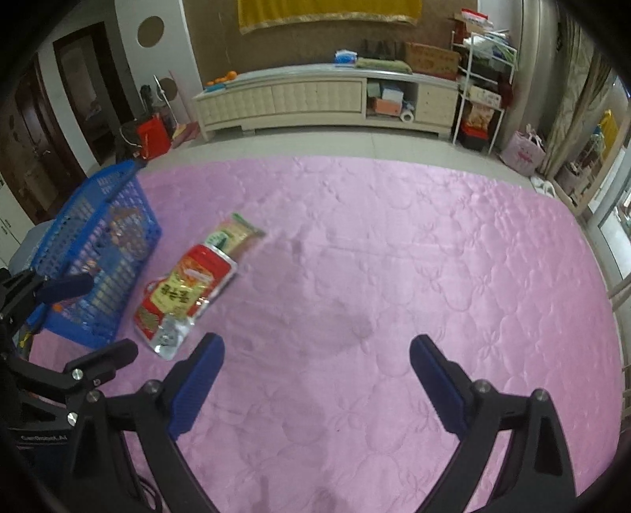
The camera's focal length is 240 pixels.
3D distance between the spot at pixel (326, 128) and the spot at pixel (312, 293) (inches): 58.0
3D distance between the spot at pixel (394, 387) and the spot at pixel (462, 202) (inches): 11.6
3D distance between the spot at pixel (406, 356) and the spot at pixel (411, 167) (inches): 12.5
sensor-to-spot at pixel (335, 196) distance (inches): 13.4
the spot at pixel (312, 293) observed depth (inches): 10.0
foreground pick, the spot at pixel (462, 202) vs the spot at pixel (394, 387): spot at pixel (394, 387)
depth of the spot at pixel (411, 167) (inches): 14.7
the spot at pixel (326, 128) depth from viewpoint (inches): 54.5
